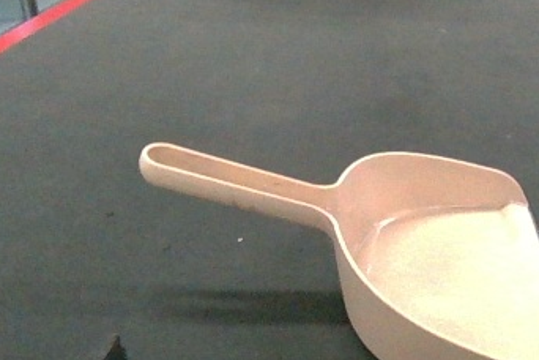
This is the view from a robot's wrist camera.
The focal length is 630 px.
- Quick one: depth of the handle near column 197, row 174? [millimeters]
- Approximately 377 mm.
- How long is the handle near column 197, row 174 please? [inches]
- Roughly 4.7 in at its longest.
